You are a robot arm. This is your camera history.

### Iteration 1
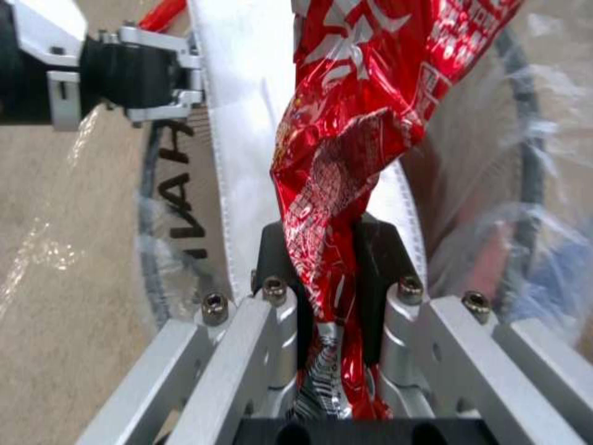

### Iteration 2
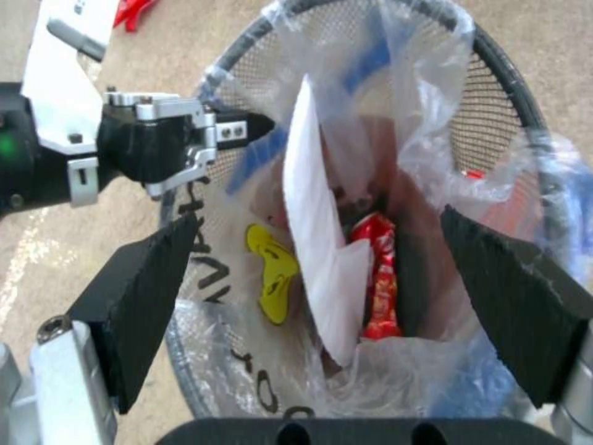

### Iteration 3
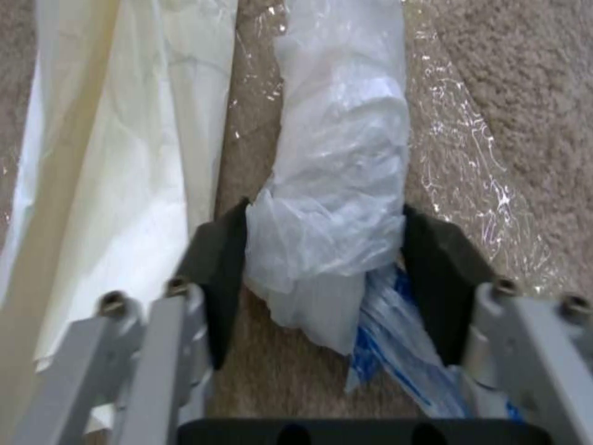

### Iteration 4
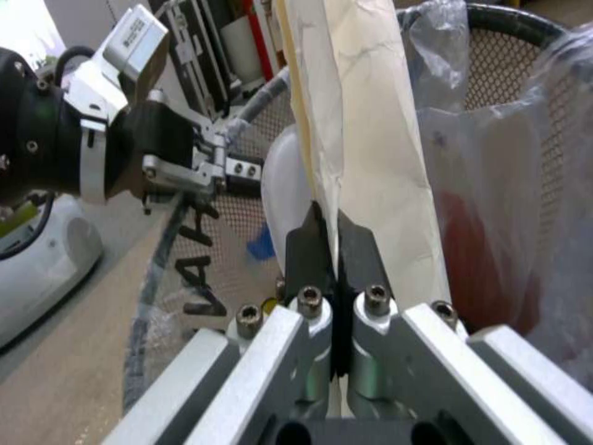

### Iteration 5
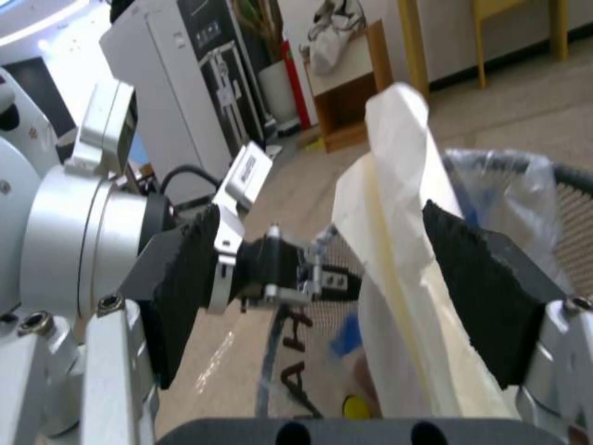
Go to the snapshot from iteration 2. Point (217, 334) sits 8.3 inches from the camera.
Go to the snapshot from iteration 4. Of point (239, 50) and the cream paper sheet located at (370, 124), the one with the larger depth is point (239, 50).
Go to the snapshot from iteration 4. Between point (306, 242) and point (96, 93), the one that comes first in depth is point (306, 242).
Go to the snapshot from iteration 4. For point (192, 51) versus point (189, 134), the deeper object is point (192, 51).
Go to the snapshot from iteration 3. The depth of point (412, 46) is 5.6 inches.
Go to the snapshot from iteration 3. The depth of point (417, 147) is 5.4 inches.
